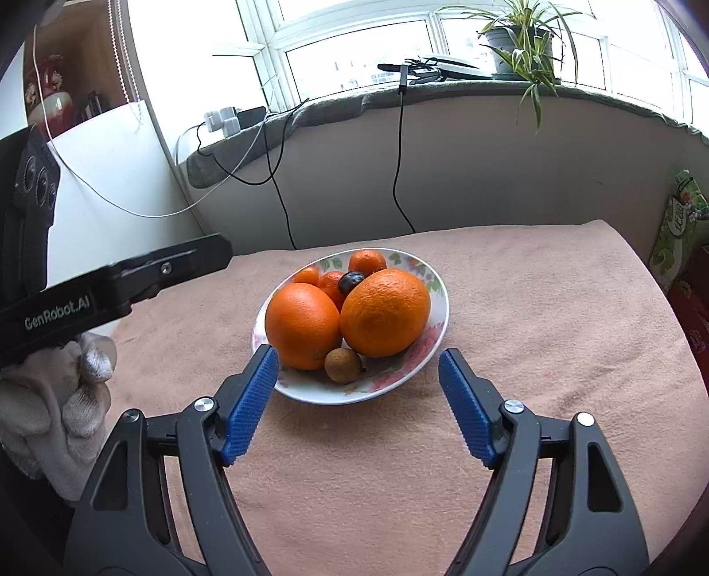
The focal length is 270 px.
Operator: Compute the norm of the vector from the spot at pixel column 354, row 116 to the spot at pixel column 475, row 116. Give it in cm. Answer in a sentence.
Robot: The distance separating the spot at pixel column 354, row 116 and the spot at pixel column 475, row 116 is roughly 19.9 centimetres.
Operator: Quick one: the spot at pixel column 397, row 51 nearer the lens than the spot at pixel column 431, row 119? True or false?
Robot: False.
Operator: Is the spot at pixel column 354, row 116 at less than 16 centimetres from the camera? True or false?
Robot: False.
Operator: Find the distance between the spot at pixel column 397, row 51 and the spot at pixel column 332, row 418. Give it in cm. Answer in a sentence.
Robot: The 3D distance between the spot at pixel column 397, row 51 and the spot at pixel column 332, row 418 comes to 129.2 centimetres.
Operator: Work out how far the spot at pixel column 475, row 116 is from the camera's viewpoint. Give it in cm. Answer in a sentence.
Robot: The distance between the lens and the spot at pixel column 475, row 116 is 35.3 centimetres.
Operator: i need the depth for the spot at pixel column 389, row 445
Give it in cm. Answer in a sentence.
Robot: The estimated depth of the spot at pixel column 389, row 445 from the camera is 16.2 centimetres.
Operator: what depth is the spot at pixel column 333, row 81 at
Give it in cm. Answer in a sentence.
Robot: The z-distance from the camera to the spot at pixel column 333, row 81 is 99.2 centimetres.
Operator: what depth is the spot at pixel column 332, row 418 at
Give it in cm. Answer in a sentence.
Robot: The spot at pixel column 332, row 418 appears at a camera distance of 18.9 centimetres.
